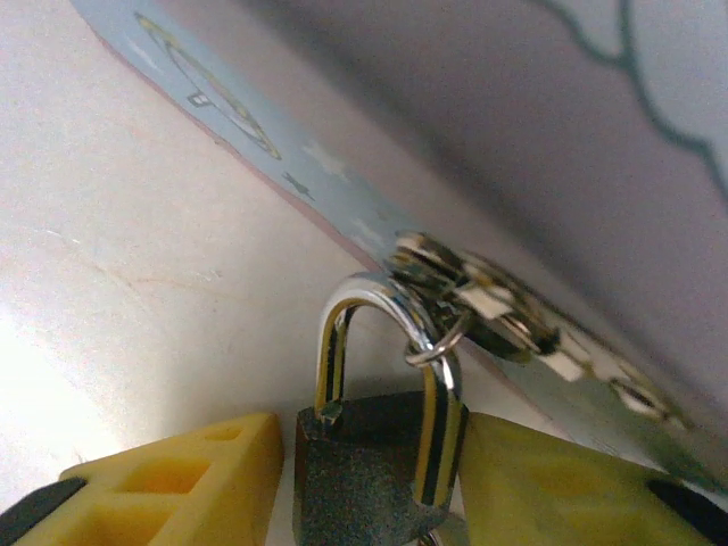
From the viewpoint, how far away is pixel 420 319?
6.8 cm

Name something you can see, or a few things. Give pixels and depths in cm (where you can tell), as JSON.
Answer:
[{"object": "worktop", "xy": [125, 273], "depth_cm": 8.9}, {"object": "key", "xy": [501, 324]}, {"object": "padlock", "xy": [366, 482], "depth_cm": 7.8}]

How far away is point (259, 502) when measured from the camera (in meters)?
0.081

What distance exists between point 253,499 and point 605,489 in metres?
0.056

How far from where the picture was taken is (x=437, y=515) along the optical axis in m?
0.089

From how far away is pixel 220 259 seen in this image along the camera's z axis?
9.2cm

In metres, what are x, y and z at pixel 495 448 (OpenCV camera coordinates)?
(0.022, 0.029, 0.074)

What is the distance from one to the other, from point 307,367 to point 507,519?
0.157ft

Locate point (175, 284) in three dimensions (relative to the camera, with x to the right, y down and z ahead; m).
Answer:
(-0.038, 0.002, 0.091)

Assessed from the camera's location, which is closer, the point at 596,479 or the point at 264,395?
the point at 596,479

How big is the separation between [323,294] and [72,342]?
0.166 ft

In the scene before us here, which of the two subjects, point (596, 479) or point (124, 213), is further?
point (124, 213)

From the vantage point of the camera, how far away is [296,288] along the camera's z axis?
95 mm

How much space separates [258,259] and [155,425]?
1.56 inches

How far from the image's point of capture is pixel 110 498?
60 mm

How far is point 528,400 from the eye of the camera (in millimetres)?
104

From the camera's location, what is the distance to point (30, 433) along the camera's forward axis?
0.283 ft
